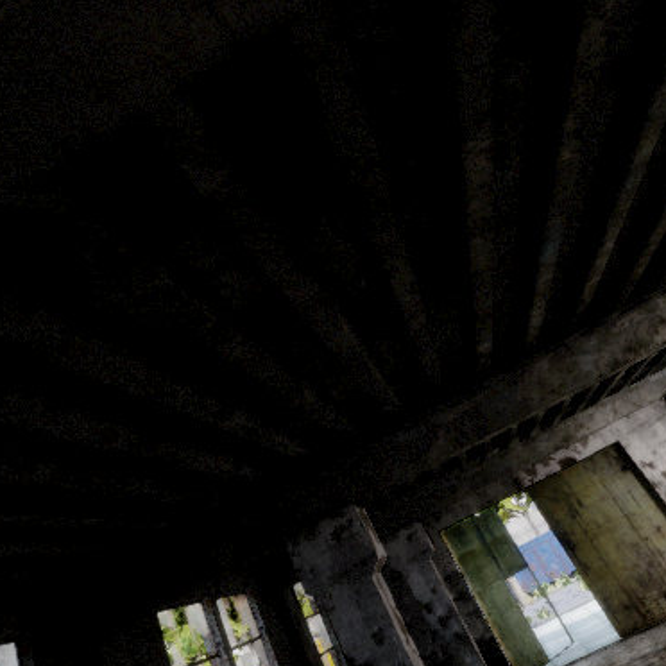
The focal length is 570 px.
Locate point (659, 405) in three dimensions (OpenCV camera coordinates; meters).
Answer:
(8.74, 1.81, 17.28)

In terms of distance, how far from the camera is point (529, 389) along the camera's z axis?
245 inches

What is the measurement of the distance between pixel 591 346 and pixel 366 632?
3542mm

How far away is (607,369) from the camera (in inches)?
243

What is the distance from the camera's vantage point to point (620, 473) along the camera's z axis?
56.7 ft

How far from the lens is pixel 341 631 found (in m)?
5.88

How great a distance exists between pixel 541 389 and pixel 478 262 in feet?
9.35

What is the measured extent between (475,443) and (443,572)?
482 inches

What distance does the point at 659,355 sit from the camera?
11624mm

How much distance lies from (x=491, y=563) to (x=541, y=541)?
1899cm

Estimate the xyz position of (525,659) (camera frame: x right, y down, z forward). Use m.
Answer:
(4.84, 8.41, 16.90)

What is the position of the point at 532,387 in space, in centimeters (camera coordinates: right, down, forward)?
(196, 50, 621)

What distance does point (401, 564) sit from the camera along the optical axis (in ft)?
38.0

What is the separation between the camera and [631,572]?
16580 millimetres

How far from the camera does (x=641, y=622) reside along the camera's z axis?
53.3 feet

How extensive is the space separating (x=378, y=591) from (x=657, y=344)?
3641mm

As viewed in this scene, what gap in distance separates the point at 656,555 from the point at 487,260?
51.7 feet

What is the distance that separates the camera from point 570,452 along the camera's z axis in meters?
17.4
